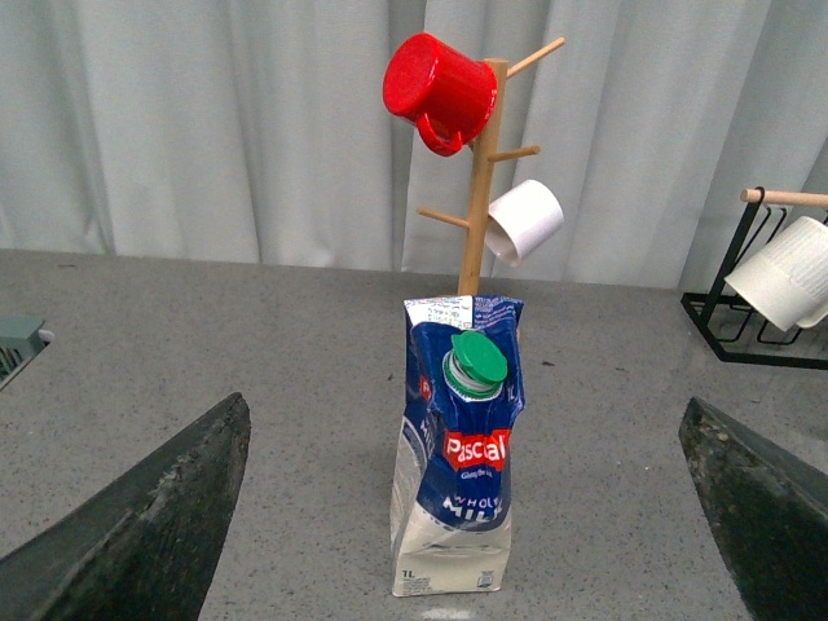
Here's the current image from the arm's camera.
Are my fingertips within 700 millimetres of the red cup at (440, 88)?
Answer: Yes.
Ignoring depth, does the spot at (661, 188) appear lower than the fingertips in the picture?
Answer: No.
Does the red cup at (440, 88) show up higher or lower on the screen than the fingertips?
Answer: Higher.
